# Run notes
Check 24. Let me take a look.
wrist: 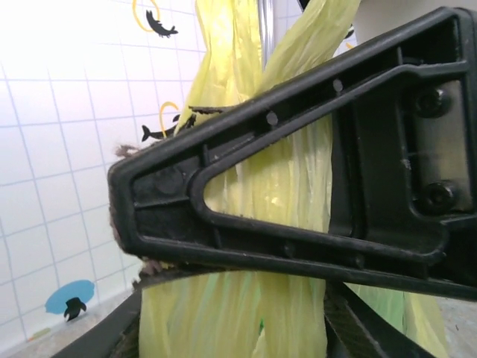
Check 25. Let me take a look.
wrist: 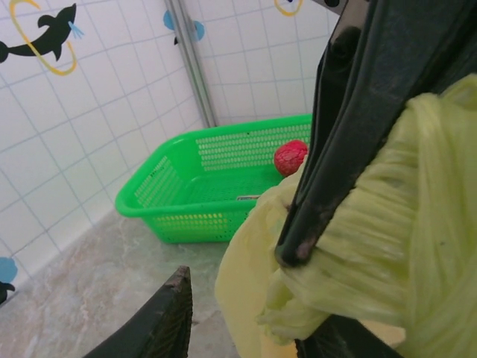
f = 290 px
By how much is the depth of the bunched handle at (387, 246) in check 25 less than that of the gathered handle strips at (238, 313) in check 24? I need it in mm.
24

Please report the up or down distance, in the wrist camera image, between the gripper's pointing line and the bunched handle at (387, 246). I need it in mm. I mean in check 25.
up by 39

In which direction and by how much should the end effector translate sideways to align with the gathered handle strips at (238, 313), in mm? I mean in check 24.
left by 1

